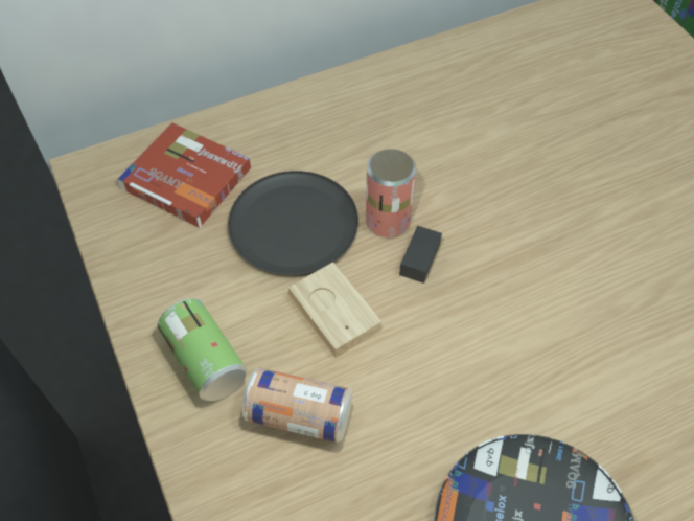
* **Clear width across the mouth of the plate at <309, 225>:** 185 millimetres
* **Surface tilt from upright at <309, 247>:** 90 degrees
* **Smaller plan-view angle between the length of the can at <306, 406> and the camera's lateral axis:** 14 degrees
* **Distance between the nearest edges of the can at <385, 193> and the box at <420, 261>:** 16 millimetres
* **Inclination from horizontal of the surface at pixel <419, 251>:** 0 degrees
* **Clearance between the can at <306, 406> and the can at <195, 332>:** 14 millimetres
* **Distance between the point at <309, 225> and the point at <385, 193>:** 146 millimetres
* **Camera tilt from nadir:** 34 degrees
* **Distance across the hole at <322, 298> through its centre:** 36 millimetres
